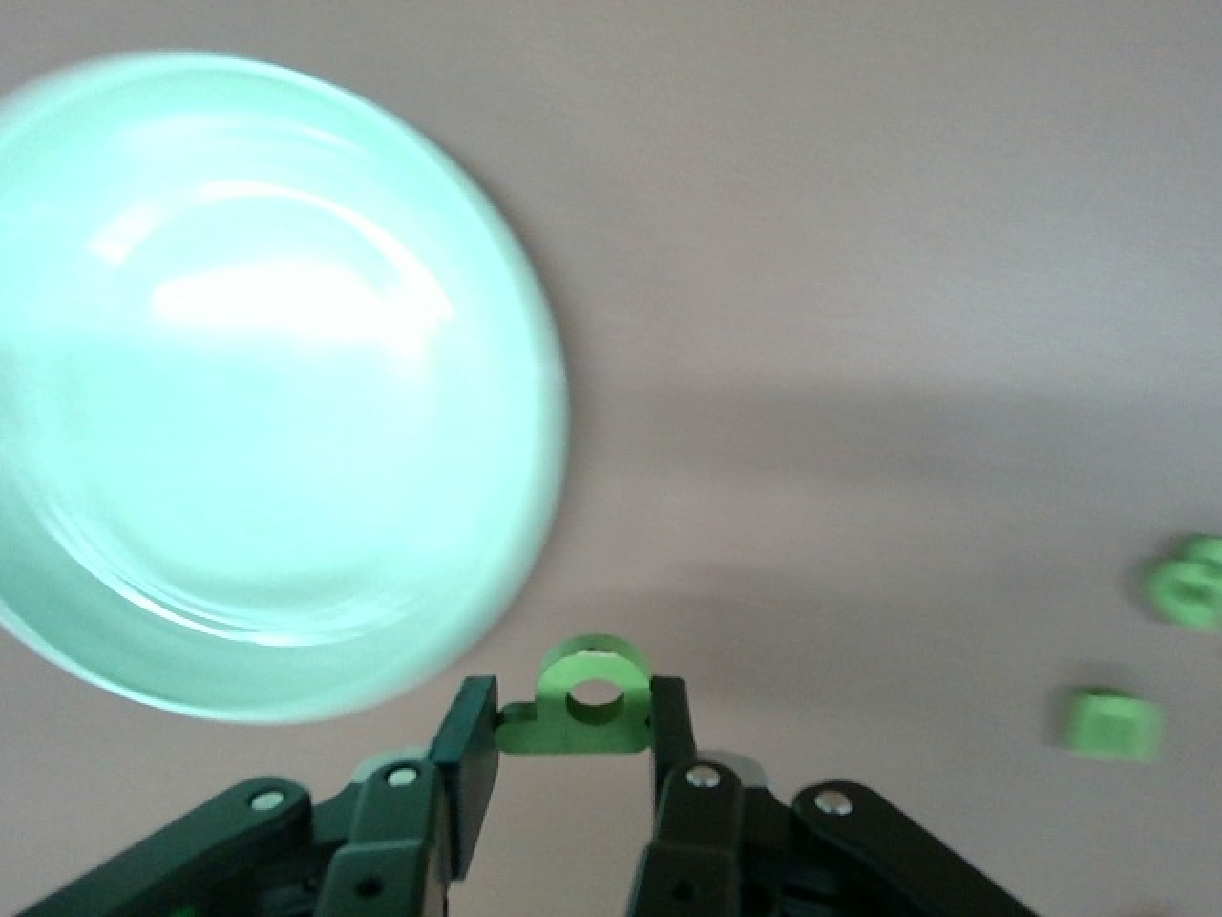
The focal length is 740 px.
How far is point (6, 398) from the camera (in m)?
0.238
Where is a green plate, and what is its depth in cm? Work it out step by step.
Location: (281, 373)
Edge pixels: (282, 69), (282, 721)
Apparent span = 721 - 69 = 652 px
Physical span ≈ 19.7 cm
Depth = focal length · physical span / apparent span = 740 · 19.7 / 652 = 22.4 cm
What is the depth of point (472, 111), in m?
0.233
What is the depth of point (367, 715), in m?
0.265
